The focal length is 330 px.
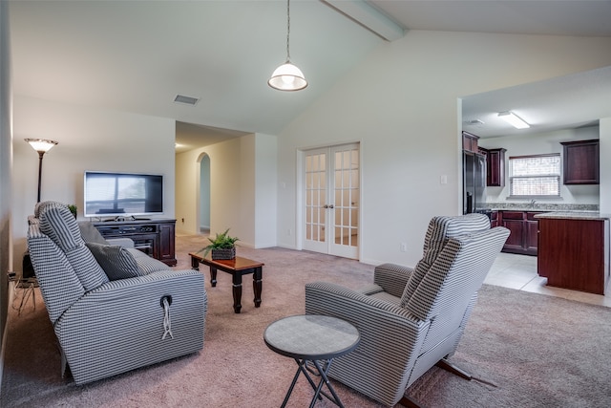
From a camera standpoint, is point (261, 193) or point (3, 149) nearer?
point (3, 149)

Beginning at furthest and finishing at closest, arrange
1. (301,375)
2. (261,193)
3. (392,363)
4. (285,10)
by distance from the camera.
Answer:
(261,193), (285,10), (301,375), (392,363)

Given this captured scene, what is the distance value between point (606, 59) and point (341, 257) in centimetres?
401

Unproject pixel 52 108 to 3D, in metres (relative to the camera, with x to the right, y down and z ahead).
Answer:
(-3.41, -1.29, 4.40)

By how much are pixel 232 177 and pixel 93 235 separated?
4365mm

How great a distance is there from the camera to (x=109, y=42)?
366 cm

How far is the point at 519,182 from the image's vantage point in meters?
6.55

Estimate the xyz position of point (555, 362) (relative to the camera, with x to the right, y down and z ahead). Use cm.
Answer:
(160, 102, 209)

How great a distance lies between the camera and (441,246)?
1467 mm

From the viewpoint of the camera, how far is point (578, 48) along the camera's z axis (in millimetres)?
3205

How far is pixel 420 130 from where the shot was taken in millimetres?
4441

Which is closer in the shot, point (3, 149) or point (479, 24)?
point (3, 149)

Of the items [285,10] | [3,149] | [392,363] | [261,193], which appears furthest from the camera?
[261,193]

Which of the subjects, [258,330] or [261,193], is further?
[261,193]

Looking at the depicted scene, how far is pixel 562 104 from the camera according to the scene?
4.34 metres

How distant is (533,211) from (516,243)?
639 mm

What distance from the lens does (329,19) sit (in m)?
4.17

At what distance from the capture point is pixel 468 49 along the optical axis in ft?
12.9

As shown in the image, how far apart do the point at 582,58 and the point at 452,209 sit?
6.43ft

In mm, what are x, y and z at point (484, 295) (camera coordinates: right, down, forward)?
(1902, 974, 3465)

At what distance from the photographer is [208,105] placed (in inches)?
208

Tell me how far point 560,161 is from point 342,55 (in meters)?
4.53

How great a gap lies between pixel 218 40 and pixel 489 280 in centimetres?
451
